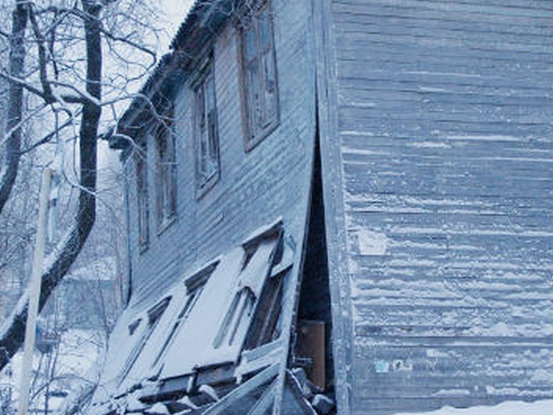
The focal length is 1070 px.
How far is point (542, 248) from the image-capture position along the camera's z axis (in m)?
12.5

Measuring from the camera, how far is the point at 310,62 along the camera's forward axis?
1244 centimetres

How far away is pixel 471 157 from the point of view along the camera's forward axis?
12559mm

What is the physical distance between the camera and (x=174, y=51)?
1756 cm

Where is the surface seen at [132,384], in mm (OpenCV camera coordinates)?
(-2167, 2678, 16308)

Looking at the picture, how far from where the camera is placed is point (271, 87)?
14228mm

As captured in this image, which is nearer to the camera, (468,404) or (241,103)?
(468,404)

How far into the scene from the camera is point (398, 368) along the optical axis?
11633 millimetres

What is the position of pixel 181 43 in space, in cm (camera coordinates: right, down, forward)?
(-154, -268, 1757)

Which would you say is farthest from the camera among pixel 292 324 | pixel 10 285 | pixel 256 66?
pixel 10 285

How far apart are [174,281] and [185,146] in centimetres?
245

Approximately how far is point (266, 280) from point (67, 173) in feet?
11.6

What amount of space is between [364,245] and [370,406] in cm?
177

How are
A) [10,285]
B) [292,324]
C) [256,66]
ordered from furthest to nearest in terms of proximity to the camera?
[10,285]
[256,66]
[292,324]

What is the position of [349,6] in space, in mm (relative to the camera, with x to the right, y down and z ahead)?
(859, -2375, 12603)

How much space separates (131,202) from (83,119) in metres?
9.49

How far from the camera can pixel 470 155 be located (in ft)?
41.2

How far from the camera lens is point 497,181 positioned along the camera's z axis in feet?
41.2

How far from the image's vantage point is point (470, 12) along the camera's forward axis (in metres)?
13.0

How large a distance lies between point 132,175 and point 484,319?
41.8 feet

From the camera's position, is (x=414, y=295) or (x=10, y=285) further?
(x=10, y=285)

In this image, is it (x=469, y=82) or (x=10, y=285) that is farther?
(x=10, y=285)

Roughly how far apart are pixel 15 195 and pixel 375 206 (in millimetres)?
15333
